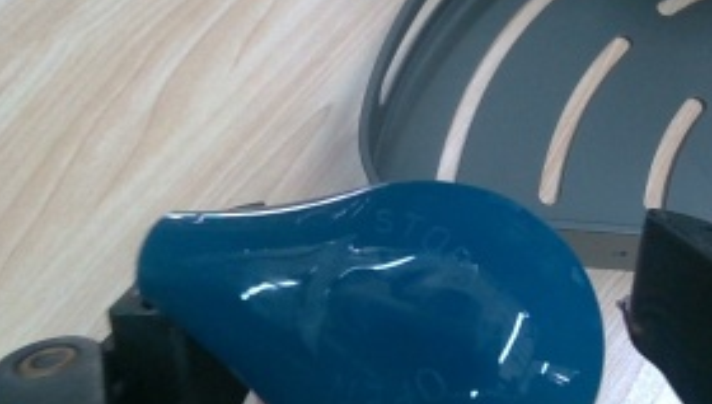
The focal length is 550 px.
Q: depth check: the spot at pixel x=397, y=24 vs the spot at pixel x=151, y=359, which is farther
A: spot at pixel x=397, y=24
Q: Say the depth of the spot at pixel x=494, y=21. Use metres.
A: 0.243
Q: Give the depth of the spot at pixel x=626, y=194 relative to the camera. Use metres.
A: 0.208
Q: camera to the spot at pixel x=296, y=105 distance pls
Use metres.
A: 0.238
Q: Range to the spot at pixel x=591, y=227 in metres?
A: 0.194
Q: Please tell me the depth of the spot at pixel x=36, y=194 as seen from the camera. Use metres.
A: 0.235
